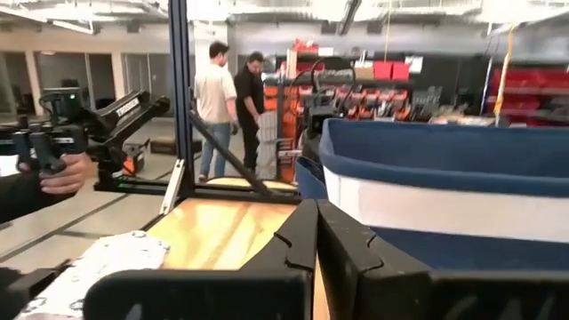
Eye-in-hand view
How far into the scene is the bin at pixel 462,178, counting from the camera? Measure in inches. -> Maybe 6.0 inches.
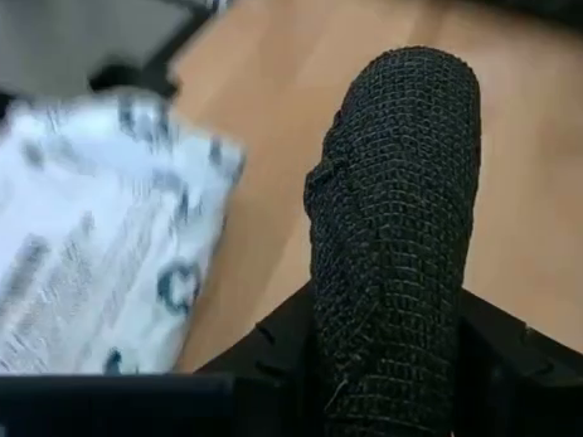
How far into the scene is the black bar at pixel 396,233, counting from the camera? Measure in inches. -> Maybe 2.9 inches.
